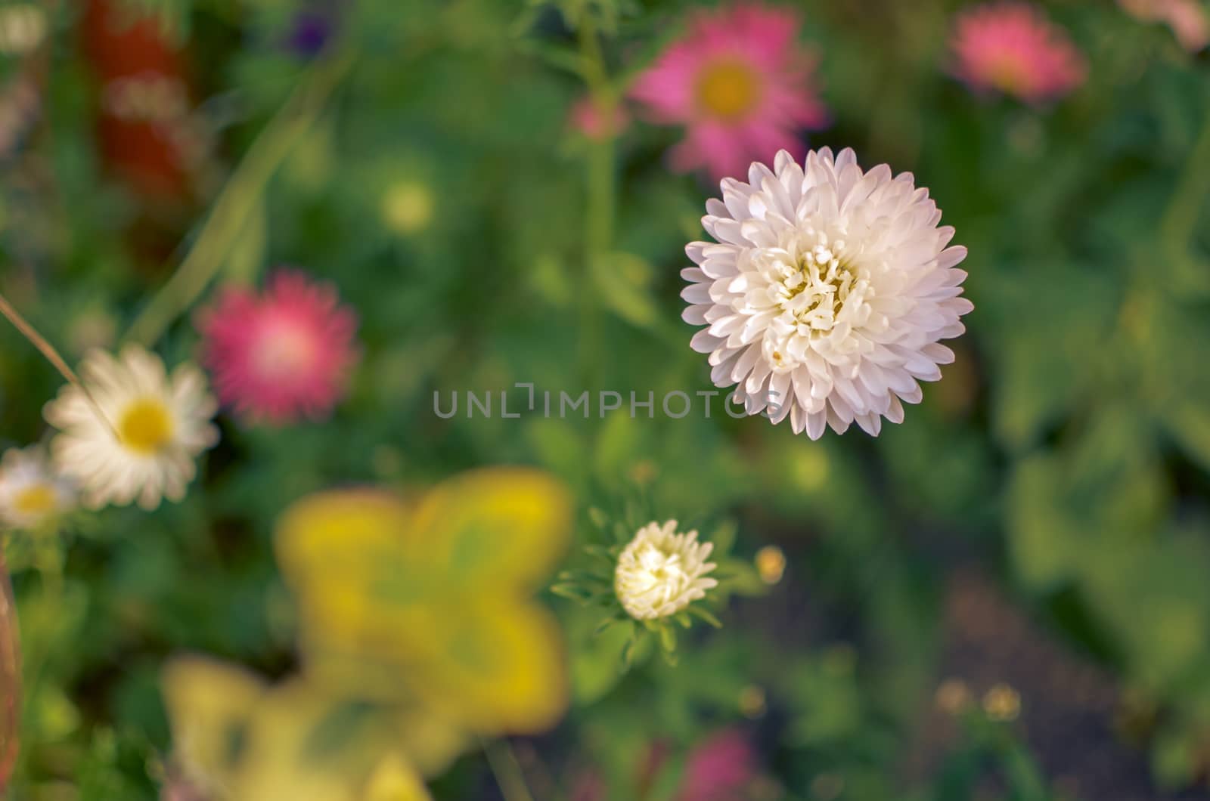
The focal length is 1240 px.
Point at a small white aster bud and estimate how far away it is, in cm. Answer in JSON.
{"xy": [662, 571], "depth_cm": 26.7}
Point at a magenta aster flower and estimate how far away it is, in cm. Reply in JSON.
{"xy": [280, 348], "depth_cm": 41.7}
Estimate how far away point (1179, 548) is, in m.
0.47
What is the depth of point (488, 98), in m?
0.46
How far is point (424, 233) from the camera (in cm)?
43.6
